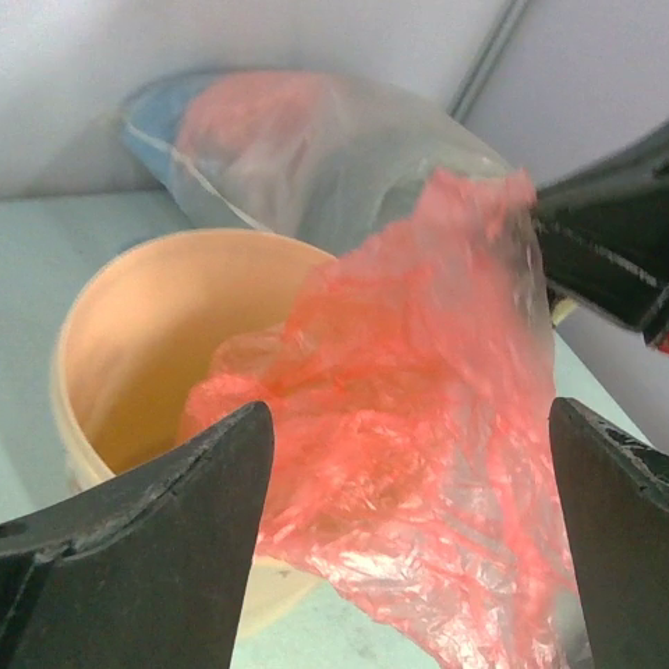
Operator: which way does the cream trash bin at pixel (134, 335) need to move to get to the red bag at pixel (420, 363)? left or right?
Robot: Right
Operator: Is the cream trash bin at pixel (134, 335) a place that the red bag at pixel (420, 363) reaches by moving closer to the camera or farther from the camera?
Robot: Farther
